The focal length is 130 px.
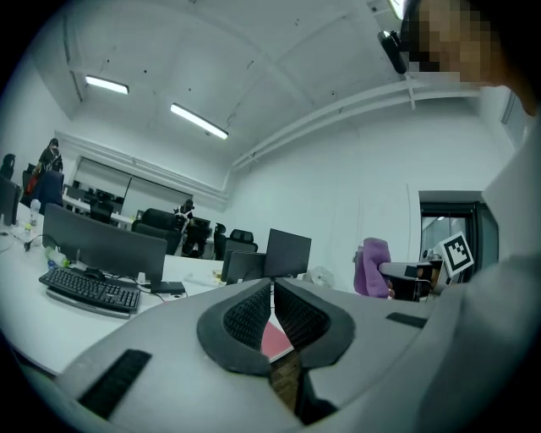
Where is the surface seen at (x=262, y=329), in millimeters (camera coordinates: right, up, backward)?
(-8, -93, -85)

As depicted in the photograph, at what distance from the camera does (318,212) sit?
62.96 inches

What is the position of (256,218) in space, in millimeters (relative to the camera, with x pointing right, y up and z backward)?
(-299, -48, -2513)

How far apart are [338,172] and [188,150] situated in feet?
11.008

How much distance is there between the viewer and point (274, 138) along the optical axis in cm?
205.8

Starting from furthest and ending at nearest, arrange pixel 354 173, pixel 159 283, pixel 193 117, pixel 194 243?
pixel 194 243
pixel 193 117
pixel 354 173
pixel 159 283

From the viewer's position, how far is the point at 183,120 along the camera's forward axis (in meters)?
2.175

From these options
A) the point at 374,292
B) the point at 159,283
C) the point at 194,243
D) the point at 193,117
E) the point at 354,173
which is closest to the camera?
the point at 374,292

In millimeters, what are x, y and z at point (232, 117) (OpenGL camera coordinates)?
(-835, 2077, -2243)

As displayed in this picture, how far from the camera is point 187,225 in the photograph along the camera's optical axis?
2.446 metres

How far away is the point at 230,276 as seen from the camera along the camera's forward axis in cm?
80.8

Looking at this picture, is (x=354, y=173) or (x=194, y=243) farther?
(x=194, y=243)

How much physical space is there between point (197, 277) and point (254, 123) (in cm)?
289.4

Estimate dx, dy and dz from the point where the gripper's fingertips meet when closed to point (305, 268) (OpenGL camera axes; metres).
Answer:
(0.339, -0.482, -1.119)

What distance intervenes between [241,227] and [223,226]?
77.3 centimetres

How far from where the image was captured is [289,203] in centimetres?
199.8

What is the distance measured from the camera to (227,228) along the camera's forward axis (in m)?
3.325

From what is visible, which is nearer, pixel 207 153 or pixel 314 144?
pixel 314 144

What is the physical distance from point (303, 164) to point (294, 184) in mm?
376

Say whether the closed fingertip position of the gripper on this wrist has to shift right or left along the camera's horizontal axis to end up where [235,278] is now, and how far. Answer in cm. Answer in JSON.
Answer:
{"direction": "left", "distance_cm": 26.3}

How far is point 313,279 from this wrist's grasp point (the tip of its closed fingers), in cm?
117.3

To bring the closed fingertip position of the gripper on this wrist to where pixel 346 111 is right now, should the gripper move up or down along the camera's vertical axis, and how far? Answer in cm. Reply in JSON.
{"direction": "up", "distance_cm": 147.9}

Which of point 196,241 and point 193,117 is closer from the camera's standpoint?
point 193,117

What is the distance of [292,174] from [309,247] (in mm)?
1328

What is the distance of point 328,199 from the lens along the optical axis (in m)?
1.535

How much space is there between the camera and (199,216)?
328.6cm

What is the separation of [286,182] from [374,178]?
4.394 ft
